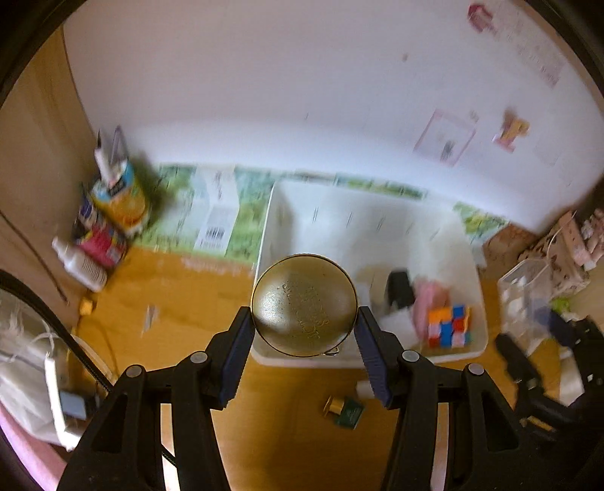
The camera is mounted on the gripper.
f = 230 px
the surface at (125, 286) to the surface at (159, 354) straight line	13 centimetres
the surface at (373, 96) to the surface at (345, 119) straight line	5 centimetres
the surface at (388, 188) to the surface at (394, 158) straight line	6 centimetres
